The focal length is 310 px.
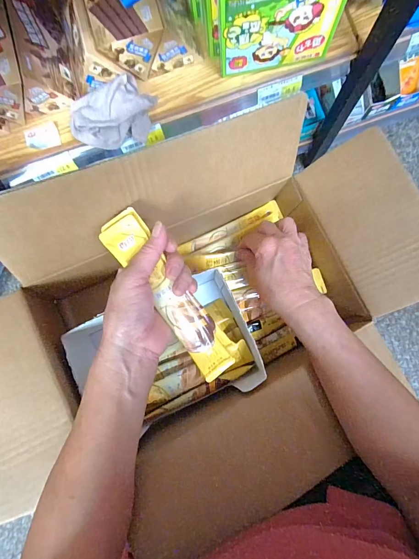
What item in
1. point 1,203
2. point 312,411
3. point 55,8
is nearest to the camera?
point 1,203

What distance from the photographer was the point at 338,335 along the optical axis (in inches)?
12.59

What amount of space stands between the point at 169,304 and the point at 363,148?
11.04 inches

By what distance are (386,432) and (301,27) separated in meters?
0.54

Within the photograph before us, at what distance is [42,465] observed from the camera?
29.7cm

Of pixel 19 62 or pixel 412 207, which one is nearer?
pixel 412 207

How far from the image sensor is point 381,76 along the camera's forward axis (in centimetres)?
69.3

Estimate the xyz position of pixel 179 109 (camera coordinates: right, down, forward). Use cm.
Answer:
(-5.0, -28.9, 53.6)

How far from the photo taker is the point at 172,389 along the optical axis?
0.38m

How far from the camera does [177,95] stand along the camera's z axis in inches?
20.87

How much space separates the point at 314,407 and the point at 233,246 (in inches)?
9.01

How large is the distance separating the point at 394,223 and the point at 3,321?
427 mm

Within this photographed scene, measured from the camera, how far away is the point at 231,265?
429 mm

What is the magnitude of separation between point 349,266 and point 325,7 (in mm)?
359

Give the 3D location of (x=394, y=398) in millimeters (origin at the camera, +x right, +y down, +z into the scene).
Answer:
(178, 113, 301)

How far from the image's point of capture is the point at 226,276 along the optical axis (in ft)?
1.41

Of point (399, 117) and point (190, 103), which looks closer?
point (190, 103)

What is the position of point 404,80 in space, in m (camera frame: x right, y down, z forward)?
(0.466, -0.477, 0.752)

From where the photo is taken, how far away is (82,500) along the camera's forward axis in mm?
247

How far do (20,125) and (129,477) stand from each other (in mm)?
572

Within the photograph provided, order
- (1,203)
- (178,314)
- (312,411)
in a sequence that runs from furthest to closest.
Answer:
(312,411) → (178,314) → (1,203)

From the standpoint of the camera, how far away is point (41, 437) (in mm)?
302

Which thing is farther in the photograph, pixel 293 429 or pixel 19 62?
pixel 19 62
